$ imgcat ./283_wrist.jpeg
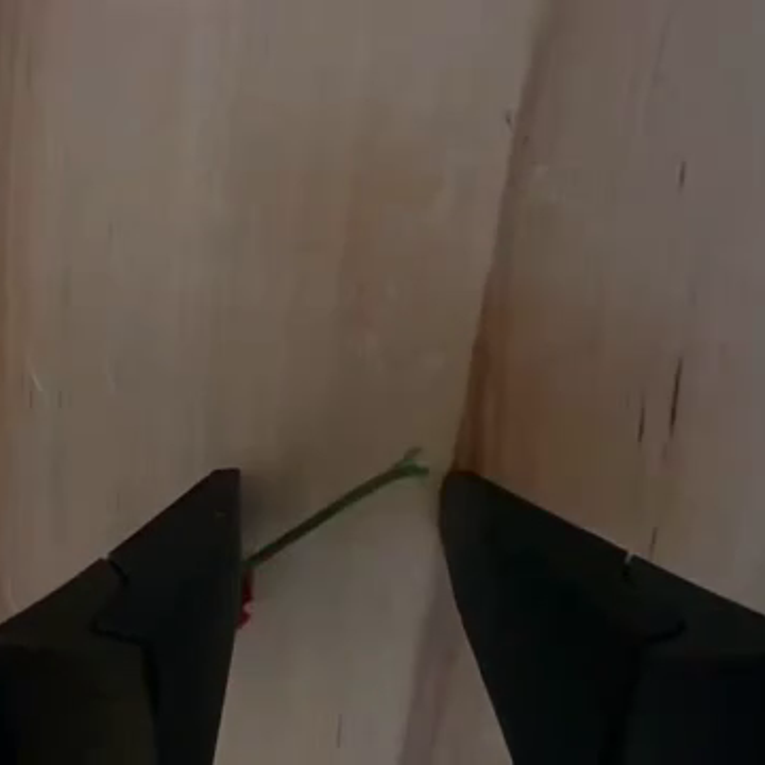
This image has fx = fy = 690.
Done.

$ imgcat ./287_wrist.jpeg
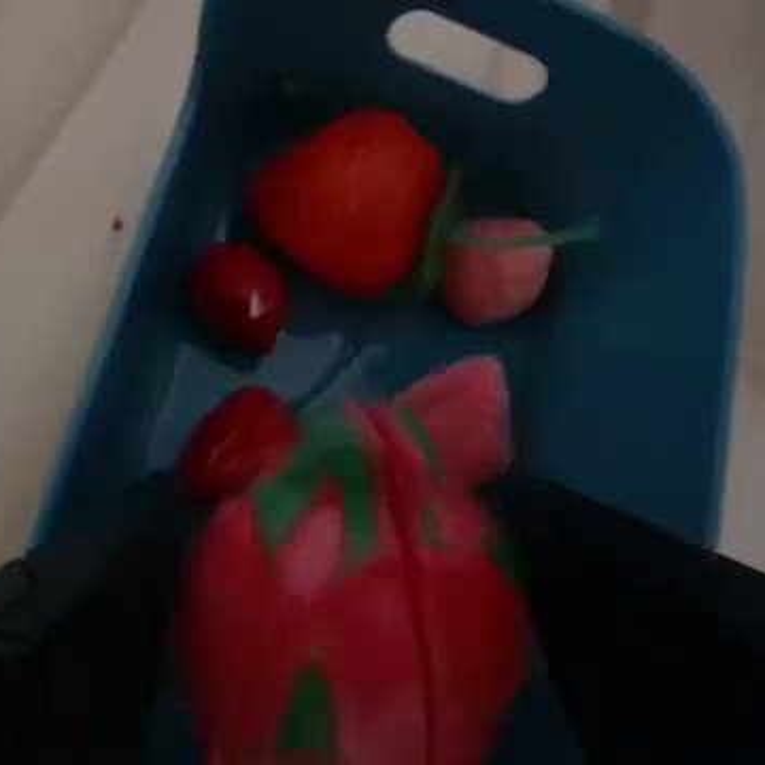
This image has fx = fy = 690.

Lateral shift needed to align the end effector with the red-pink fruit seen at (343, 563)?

2 mm to the left

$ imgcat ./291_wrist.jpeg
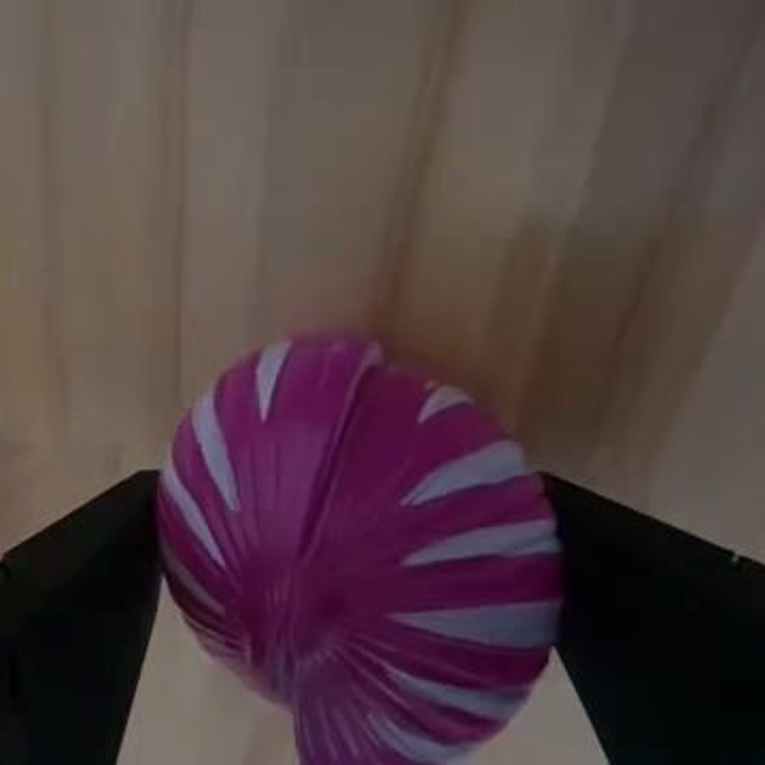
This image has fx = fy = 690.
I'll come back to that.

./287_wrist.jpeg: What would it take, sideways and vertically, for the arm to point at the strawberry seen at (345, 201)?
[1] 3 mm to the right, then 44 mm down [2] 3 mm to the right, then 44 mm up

[2] 3 mm to the right, then 44 mm up

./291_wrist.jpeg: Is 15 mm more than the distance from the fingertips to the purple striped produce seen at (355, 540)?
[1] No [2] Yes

[1] No

